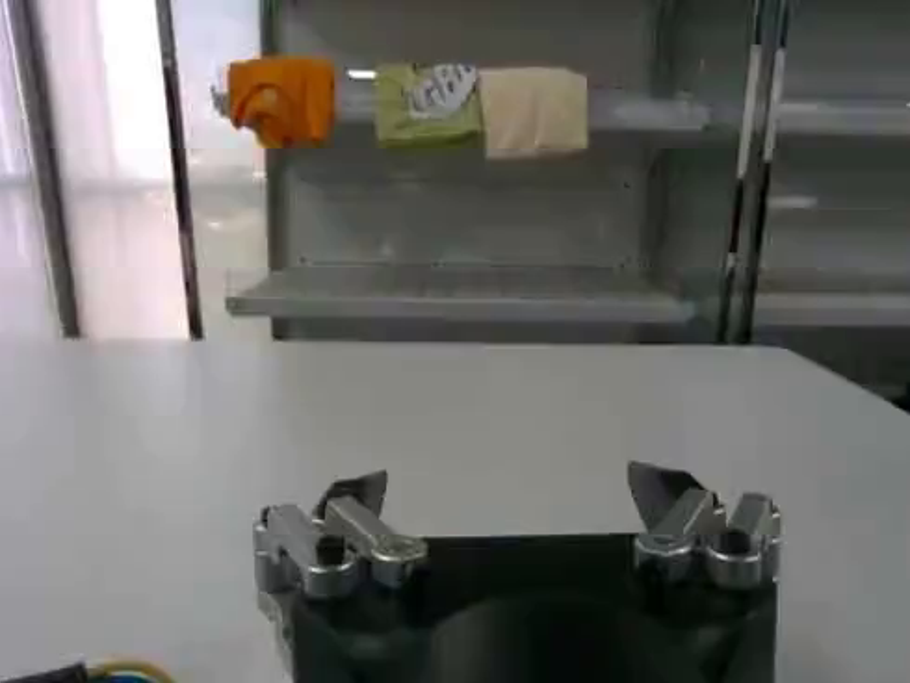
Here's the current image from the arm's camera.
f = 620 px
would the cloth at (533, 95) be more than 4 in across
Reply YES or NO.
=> YES
